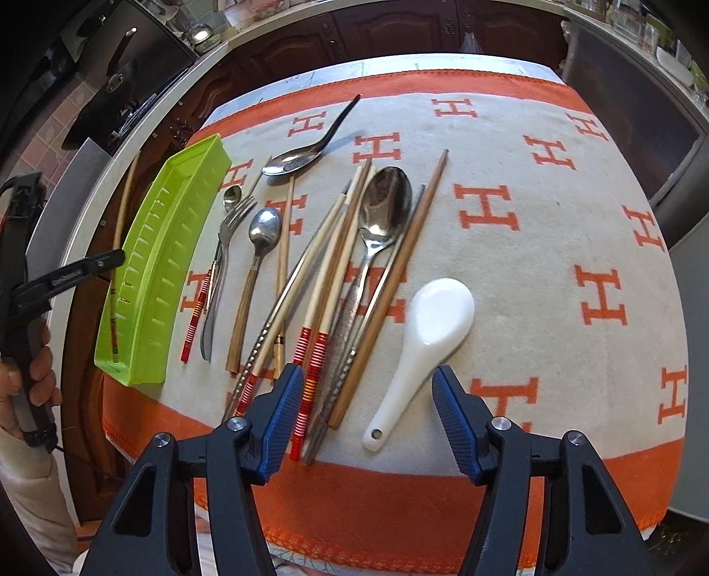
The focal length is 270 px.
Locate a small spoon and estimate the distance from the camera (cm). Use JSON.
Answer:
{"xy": [232, 196], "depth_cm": 25.0}

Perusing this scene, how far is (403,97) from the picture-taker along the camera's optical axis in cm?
25.8

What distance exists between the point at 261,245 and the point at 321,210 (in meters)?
0.060

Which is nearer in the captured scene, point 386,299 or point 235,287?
point 386,299

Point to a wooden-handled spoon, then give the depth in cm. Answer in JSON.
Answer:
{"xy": [259, 248], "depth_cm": 21.7}

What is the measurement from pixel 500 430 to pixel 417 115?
0.299 meters

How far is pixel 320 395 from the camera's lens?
0.563ft

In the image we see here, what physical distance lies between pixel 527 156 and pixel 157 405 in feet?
1.449

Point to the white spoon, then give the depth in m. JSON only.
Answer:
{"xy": [425, 328], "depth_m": 0.154}

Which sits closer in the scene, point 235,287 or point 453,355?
point 453,355

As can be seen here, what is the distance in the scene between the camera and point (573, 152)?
18.6 cm

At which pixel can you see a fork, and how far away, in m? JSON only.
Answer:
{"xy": [225, 231], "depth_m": 0.239}

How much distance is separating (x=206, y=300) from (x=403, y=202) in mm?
195

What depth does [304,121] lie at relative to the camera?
11.10 inches

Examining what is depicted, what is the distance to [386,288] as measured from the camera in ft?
0.595

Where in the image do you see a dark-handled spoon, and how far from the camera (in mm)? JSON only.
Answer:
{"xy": [305, 150], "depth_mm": 244}

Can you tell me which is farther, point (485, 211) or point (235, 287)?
point (235, 287)

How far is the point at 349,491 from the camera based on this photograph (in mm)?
148

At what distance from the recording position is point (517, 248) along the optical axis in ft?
0.568

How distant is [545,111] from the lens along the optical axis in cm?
21.0

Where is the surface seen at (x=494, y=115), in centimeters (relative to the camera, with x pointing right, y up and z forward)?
(13.9, 20.7, 22.0)

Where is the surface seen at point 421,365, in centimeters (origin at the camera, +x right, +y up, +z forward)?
(3.1, -3.5, 15.1)

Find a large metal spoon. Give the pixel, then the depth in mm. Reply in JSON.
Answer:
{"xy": [383, 208], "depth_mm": 187}
